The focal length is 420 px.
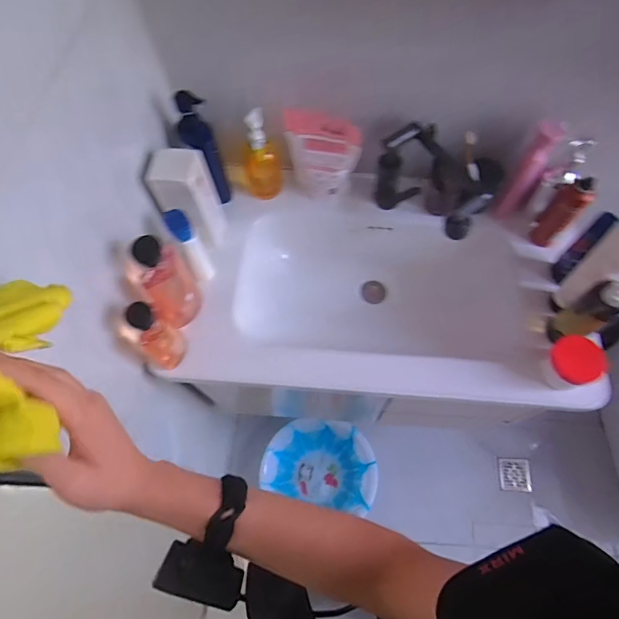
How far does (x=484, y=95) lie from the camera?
0.938m

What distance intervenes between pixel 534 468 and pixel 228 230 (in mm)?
1303

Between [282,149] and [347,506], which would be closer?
[282,149]

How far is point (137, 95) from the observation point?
666mm

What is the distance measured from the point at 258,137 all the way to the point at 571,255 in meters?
0.601

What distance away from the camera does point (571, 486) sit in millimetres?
1431

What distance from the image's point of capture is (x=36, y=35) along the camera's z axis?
0.454 meters

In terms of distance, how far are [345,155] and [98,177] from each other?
1.345 ft

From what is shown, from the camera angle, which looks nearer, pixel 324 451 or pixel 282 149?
pixel 282 149

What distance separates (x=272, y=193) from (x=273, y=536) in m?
0.671

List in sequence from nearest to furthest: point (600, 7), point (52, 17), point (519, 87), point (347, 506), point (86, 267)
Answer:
point (52, 17) < point (86, 267) < point (600, 7) < point (519, 87) < point (347, 506)

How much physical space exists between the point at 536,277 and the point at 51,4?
0.829 meters

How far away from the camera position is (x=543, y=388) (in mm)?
709

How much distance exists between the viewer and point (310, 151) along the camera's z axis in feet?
2.528

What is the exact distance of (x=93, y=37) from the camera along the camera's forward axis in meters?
0.536

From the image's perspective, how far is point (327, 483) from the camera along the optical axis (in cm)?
137.2

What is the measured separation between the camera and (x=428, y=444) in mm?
1419

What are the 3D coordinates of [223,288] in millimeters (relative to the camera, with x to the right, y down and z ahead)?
(-159, -41, 807)

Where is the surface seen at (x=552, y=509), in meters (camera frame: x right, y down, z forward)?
(0.816, 0.669, 1.391)

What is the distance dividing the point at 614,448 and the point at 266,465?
1120mm

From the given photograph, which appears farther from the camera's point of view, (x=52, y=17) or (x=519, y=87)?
(x=519, y=87)

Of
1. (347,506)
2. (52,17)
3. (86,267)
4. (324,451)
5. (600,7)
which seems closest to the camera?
(52,17)

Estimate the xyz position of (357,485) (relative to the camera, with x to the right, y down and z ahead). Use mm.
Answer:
(155, 551, 1350)
